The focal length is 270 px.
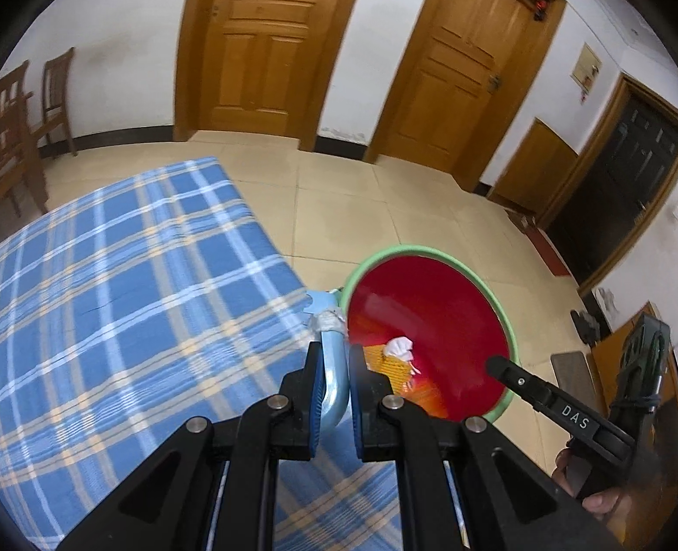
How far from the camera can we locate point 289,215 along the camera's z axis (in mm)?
1178

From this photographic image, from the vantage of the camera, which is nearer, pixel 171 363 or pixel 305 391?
pixel 305 391

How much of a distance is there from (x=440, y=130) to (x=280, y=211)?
4.888ft

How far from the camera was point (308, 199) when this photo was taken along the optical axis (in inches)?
50.95

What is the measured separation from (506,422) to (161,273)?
1132mm

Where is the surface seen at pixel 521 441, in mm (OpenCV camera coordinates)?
(721, 646, 717)

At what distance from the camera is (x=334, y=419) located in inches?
4.05

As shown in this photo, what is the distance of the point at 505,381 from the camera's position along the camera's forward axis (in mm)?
165

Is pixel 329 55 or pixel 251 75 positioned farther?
pixel 251 75

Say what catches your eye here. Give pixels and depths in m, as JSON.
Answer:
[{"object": "pale blue bottle", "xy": [332, 373], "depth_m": 0.110}, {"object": "table", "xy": [125, 299], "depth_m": 0.186}, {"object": "bin", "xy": [504, 316], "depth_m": 0.317}]

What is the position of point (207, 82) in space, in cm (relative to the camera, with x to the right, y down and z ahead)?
(-89.2, -132.7, 130.7)

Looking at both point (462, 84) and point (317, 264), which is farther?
point (462, 84)

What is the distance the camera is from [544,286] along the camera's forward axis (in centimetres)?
145.2

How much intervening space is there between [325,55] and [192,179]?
1.428 m

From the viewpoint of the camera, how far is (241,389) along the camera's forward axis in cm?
17.4

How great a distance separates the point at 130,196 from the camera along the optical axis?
10.46 inches

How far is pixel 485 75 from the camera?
1369mm

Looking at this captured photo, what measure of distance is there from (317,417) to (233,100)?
2003 mm
